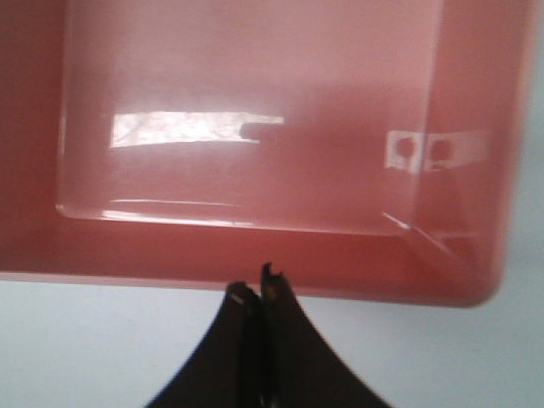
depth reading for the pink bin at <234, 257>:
25.6cm
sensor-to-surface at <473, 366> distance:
31.9cm
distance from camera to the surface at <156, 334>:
31.6cm
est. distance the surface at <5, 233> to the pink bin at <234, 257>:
11.5cm
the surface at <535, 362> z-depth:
31.8cm
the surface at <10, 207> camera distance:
24.9cm
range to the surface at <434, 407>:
32.2cm
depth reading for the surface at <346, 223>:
30.3cm
